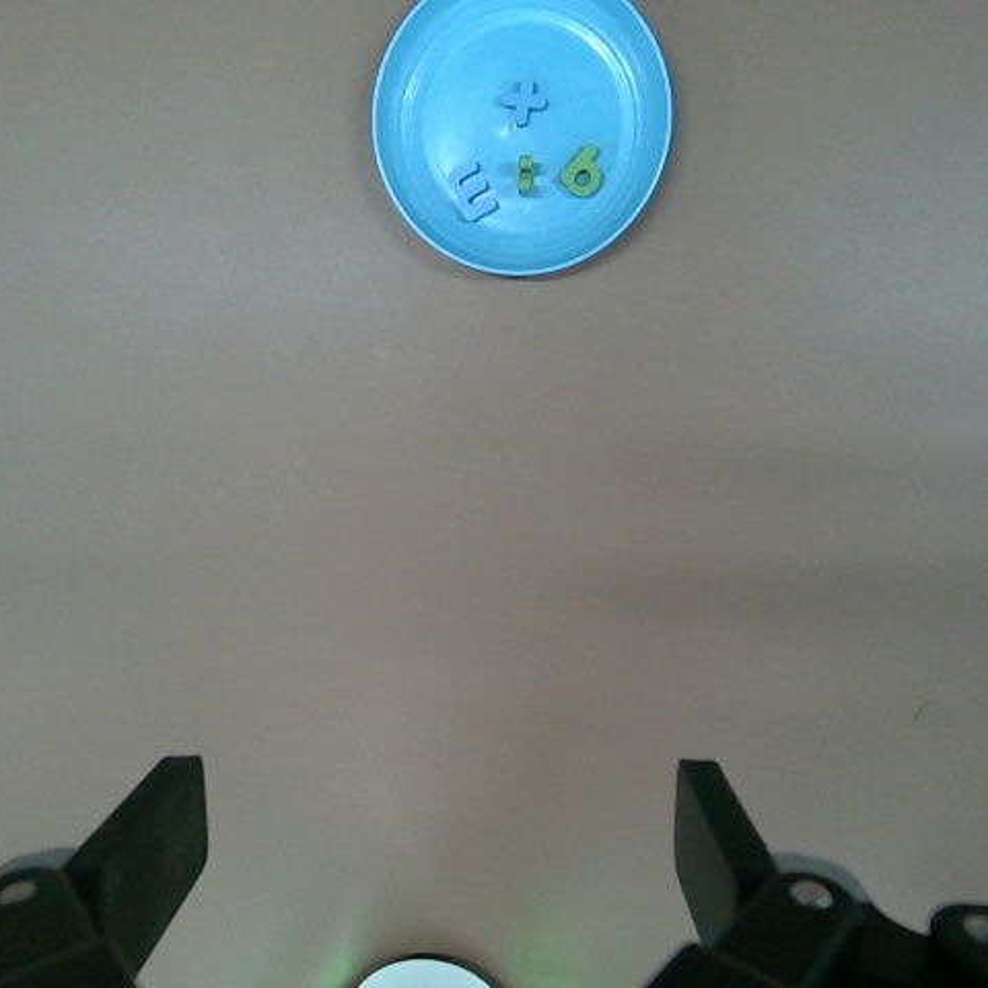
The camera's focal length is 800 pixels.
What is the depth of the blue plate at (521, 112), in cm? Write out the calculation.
Real size: about 19.8 cm
Edge pixels: (373, 137), (669, 137)
Size in pixels = 669 - 373 = 296 px
Depth = focal length * real size / size in pixels = 800 * 19.8 / 296 = 53.5 cm
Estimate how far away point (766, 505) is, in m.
0.595
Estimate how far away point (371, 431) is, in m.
0.599
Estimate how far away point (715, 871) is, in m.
0.123
